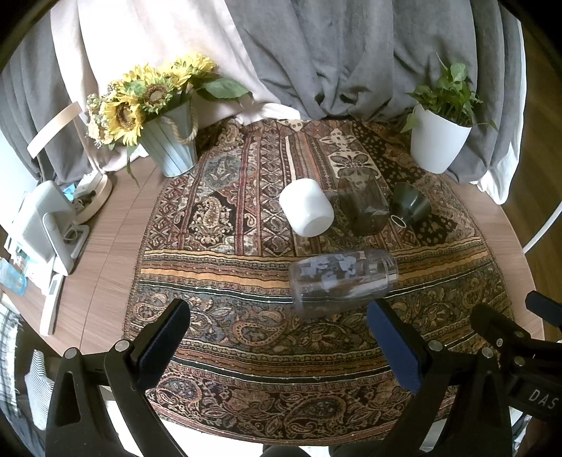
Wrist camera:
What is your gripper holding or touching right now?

My gripper isn't holding anything; its black fingers are open and empty.

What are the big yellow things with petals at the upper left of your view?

Sunflowers

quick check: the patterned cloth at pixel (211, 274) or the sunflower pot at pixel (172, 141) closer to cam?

The patterned cloth

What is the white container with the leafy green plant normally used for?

It is used for holding a growing plant.

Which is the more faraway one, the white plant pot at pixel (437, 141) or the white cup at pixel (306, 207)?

The white plant pot

